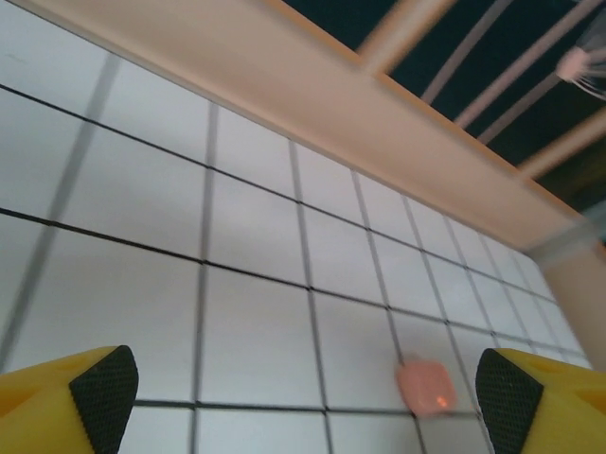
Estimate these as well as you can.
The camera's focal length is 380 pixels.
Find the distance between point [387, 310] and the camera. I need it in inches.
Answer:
It's roughly 15.0 in from the lens.
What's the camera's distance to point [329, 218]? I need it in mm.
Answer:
Estimated at 408 mm.
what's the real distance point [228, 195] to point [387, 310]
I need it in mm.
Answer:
About 196 mm.
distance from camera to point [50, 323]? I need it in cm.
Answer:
That's 20.0 cm.
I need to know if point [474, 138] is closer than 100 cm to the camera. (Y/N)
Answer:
Y
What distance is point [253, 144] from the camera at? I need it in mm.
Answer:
Roughly 399 mm from the viewpoint.
